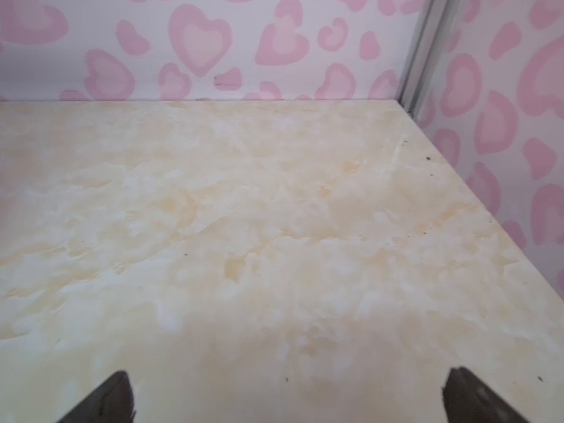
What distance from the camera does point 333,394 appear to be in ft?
0.585

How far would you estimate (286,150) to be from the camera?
0.336 m

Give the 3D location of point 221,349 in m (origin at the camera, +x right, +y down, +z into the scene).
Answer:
(-0.036, 0.077, 0.191)

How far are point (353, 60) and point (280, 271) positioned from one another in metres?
0.325

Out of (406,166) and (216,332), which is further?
(406,166)

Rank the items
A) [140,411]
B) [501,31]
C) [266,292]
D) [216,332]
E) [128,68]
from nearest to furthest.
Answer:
[140,411]
[216,332]
[266,292]
[501,31]
[128,68]

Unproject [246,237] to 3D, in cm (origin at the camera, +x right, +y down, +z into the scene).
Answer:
(-2.8, 1.9, 25.1)

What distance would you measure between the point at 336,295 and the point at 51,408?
170mm

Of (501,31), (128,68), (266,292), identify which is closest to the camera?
(266,292)

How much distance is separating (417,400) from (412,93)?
1.292 ft

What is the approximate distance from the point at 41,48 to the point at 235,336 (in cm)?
38.5

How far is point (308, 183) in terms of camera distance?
0.990 feet

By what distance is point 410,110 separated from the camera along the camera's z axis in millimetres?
468

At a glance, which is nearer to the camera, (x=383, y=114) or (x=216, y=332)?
(x=216, y=332)

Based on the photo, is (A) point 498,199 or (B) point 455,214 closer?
(B) point 455,214

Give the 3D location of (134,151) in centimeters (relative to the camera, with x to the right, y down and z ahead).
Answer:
(-14.5, -5.5, 31.4)

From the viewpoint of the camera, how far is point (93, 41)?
0.367 meters

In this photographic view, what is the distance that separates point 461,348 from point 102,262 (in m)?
0.247

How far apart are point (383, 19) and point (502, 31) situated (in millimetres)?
137

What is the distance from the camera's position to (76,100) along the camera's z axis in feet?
1.325

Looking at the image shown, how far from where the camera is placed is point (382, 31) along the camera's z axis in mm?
412

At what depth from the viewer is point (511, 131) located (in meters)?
0.330

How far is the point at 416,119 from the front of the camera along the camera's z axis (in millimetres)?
475
